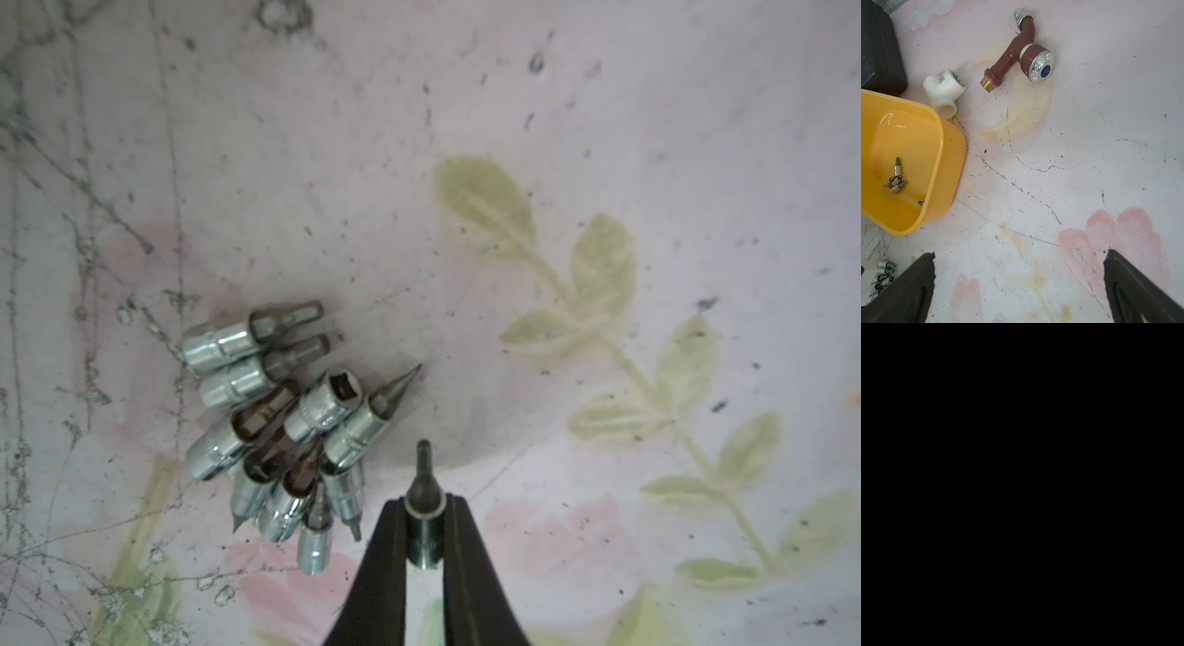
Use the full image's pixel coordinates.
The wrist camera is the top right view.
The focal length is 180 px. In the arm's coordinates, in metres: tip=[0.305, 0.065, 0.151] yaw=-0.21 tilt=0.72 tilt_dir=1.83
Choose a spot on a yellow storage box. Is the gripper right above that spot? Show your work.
Yellow storage box: at (952, 168)
Spot straight below the gripper: (1059, 221)
Gap right in the image ~ -0.137 m
Gap up in the image ~ 0.062 m
Image right, in the arm's axes = (cos(yaw), sin(yaw)) = (cos(-0.21), sin(-0.21)) = (0.978, -0.208)
Image up, in the arm's axes = (-sin(yaw), cos(yaw)) = (0.208, 0.978)
Move = gap right * image right + gap up * image up = -0.137 * (0.978, -0.208) + 0.062 * (0.208, 0.978) = (-0.121, 0.089) m
New position = tip + move = (0.305, 0.065) + (-0.121, 0.089) = (0.184, 0.154) m
Length of the move = sqrt((-0.121)**2 + 0.089**2) = 0.150 m
Lined up (within 0.02 m)? 0.150 >= 0.02, so no
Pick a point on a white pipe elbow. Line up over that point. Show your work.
White pipe elbow: at (944, 89)
Spot straight below the gripper: (1059, 221)
Gap right in the image ~ -0.157 m
Gap up in the image ~ 0.171 m
Image right, in the arm's axes = (cos(yaw), sin(yaw)) = (cos(-0.21), sin(-0.21)) = (0.978, -0.208)
Image up, in the arm's axes = (-sin(yaw), cos(yaw)) = (0.208, 0.978)
Move = gap right * image right + gap up * image up = -0.157 * (0.978, -0.208) + 0.171 * (0.208, 0.978) = (-0.118, 0.200) m
New position = tip + move = (0.305, 0.065) + (-0.118, 0.200) = (0.187, 0.265) m
Length of the move = sqrt((-0.118)**2 + 0.200**2) = 0.232 m
Lined up before moving (within 0.02 m)? 0.232 >= 0.02, so no
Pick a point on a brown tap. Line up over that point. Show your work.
Brown tap: at (1021, 58)
Spot straight below the gripper: (1059, 221)
Gap right in the image ~ -0.036 m
Gap up in the image ~ 0.187 m
Image right, in the arm's axes = (cos(yaw), sin(yaw)) = (cos(-0.21), sin(-0.21)) = (0.978, -0.208)
Image up, in the arm's axes = (-sin(yaw), cos(yaw)) = (0.208, 0.978)
Move = gap right * image right + gap up * image up = -0.036 * (0.978, -0.208) + 0.187 * (0.208, 0.978) = (0.004, 0.190) m
New position = tip + move = (0.305, 0.065) + (0.004, 0.190) = (0.309, 0.255) m
Length of the move = sqrt(0.004**2 + 0.190**2) = 0.190 m
Lined up before moving (within 0.02 m)? 0.190 >= 0.02, so no
